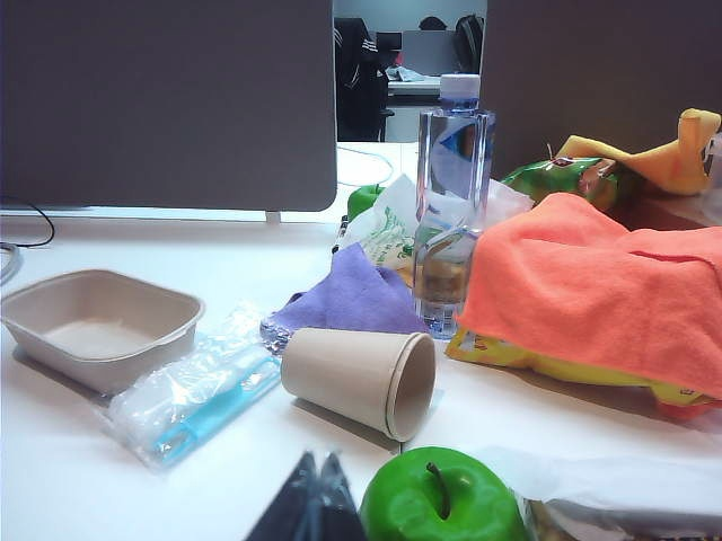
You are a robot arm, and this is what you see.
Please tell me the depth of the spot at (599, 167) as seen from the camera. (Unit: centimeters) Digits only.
54.4

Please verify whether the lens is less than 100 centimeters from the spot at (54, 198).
Yes

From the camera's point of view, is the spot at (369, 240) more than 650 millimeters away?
No

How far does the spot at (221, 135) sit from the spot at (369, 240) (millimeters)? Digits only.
291

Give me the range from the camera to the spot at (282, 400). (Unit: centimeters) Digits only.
38.1

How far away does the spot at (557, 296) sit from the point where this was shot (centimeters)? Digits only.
37.9

